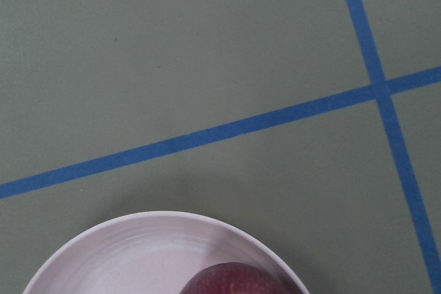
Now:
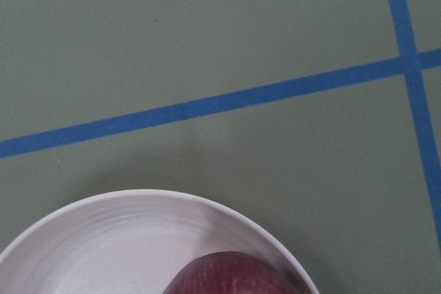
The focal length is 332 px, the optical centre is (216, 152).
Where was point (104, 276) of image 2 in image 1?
[124, 290]
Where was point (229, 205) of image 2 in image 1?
[230, 222]
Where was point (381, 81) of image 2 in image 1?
[356, 107]
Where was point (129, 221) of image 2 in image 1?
[143, 240]
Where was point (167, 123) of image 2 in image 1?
[173, 153]
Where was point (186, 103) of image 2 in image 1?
[188, 135]
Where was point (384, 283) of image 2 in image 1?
[373, 287]
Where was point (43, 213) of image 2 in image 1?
[70, 236]
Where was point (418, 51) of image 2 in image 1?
[386, 78]
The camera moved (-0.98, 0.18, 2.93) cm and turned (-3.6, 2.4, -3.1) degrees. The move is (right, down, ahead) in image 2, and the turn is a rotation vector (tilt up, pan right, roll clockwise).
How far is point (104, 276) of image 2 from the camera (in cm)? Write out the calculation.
In image 1: (124, 290)
Lens distortion: small
Corrected for the turn = (124, 290) rotated by (3.6, -2.4, 3.1) degrees = (104, 262)
Shift in y = 262 - 276 = -14 px
Pixels from centre = 262 - 152 = 110 px
Depth = (focal length * move down - pixels from centre * move ahead) / shift = (332 * 0.18 - 110 * 2.93) / (-14) = (59.76 - 322.3) / (-14) = -262.54 / (-14) = 18.8 cm
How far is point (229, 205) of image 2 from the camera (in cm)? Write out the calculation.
In image 1: (230, 222)
Lens distortion: small
Corrected for the turn = (230, 222) rotated by (3.6, -2.4, 3.1) degrees = (213, 201)
Shift in x = 213 - 229 = -16 px
Pixels from centre = 213 - 216 = -3 px
Depth = (focal length * move right - pixels from centre * move ahead) / shift = (332 * (-0.98) - (-3) * 2.93) / (-16) = (-325.36 - (-8.79)) / (-16) = -316.57 / (-16) = 19.8 cm
